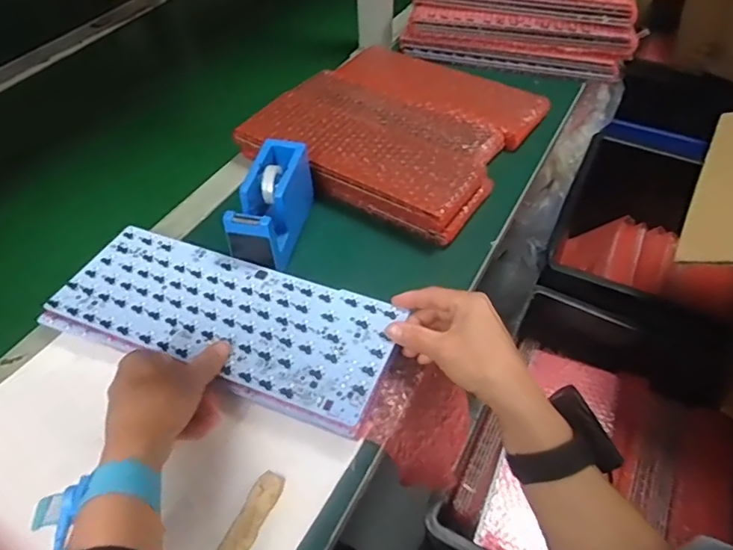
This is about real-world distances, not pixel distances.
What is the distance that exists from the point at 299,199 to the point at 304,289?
11.8 cm

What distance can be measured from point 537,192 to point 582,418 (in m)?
1.117

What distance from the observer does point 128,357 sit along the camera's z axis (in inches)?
16.43

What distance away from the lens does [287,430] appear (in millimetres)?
444

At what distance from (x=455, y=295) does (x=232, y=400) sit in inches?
7.98

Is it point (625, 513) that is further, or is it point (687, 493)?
point (687, 493)

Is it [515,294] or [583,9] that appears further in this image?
[515,294]

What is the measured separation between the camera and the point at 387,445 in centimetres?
44.9

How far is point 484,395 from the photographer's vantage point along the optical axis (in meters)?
0.421

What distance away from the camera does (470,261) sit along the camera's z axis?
0.924 meters

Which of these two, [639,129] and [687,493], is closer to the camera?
[687,493]

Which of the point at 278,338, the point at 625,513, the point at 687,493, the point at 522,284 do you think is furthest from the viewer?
the point at 522,284

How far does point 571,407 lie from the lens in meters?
0.448

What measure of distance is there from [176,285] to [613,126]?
1.484 metres

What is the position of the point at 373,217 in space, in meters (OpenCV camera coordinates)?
(0.008, -0.065, 0.622)

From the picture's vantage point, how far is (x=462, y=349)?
429mm

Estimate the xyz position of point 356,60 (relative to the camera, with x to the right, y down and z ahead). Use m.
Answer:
(-0.016, -0.317, 0.809)

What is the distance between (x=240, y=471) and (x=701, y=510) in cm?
63.6

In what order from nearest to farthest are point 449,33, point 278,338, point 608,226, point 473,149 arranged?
1. point 278,338
2. point 473,149
3. point 449,33
4. point 608,226

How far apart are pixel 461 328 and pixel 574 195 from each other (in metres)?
0.863

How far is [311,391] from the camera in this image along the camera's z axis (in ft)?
1.415

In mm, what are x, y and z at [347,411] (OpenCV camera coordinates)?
(-14, 105, 420)

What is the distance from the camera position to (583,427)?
1.450 ft
